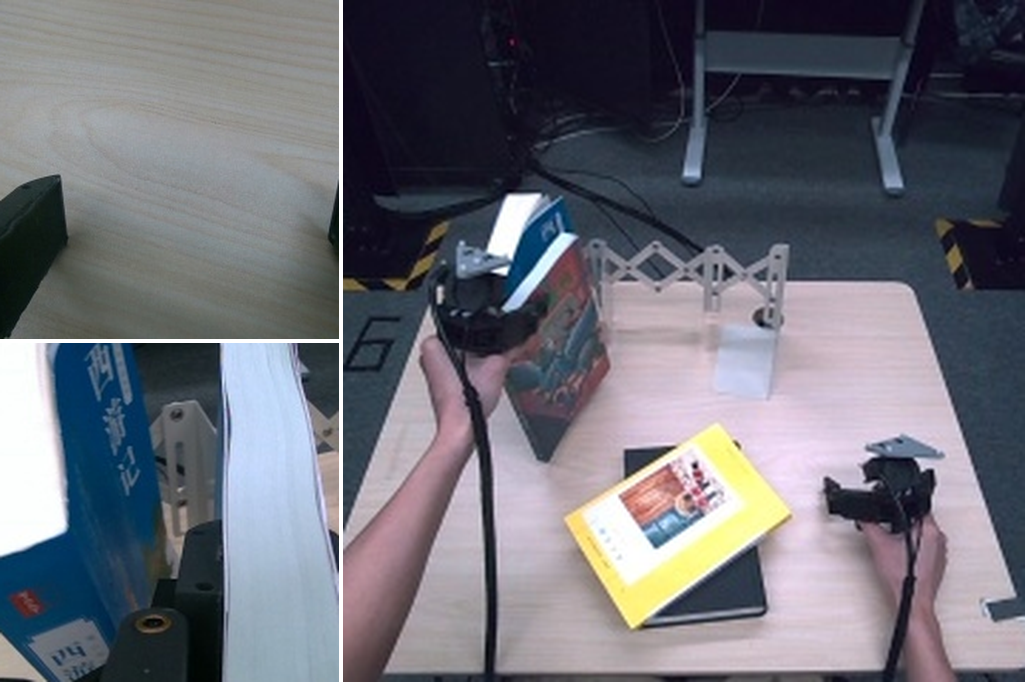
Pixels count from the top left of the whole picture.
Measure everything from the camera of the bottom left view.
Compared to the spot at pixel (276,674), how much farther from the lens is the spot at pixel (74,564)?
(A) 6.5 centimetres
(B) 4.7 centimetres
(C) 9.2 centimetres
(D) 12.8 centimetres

(B) 4.7 centimetres

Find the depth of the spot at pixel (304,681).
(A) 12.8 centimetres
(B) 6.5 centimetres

(B) 6.5 centimetres

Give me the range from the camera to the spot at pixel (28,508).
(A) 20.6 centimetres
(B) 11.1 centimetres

(B) 11.1 centimetres

